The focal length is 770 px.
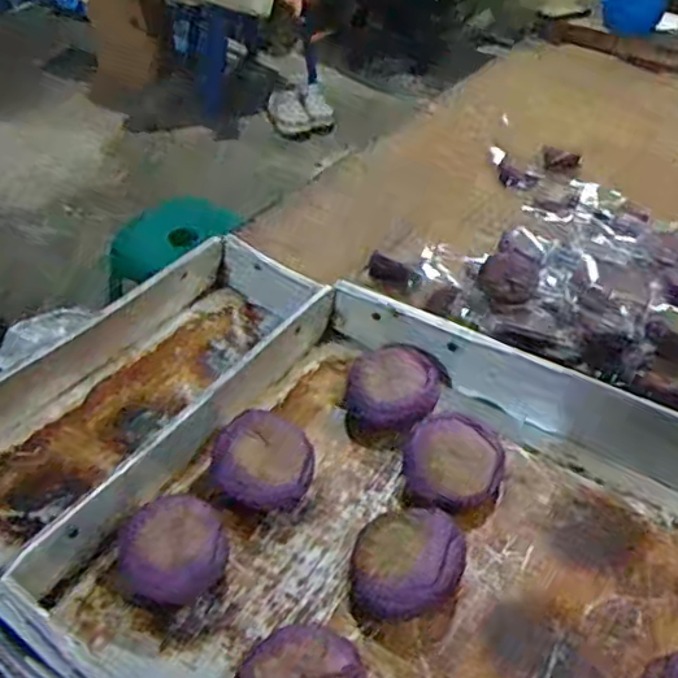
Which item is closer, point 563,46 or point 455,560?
point 455,560

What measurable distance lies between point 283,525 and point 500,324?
57.3 centimetres

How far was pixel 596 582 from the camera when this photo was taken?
570 mm

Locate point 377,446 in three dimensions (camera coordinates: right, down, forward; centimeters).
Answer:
(3.3, 9.3, 66.6)

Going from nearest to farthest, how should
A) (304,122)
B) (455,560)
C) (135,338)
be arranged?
(455,560)
(135,338)
(304,122)

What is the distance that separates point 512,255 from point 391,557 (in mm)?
672

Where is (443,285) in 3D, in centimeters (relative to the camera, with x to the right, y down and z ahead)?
(15.8, -8.1, 115.5)

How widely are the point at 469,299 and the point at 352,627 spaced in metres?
0.65

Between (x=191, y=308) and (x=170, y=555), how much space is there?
309 mm

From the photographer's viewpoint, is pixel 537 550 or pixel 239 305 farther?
pixel 239 305

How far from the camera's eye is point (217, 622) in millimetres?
539

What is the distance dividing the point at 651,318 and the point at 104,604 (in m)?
0.83

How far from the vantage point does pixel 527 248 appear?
3.838 ft

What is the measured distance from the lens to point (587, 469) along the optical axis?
64.8 centimetres

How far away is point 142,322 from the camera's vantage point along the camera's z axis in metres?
0.74

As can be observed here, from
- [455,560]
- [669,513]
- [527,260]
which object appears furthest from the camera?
[527,260]

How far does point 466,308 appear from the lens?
1.09 m

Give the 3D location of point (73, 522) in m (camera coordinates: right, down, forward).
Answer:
(-0.188, 0.130, 0.540)

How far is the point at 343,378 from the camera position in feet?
2.36

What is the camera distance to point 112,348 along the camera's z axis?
0.72 meters

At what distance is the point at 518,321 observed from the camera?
1080 mm

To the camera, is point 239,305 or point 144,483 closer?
point 144,483

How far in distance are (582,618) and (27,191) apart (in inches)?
87.67
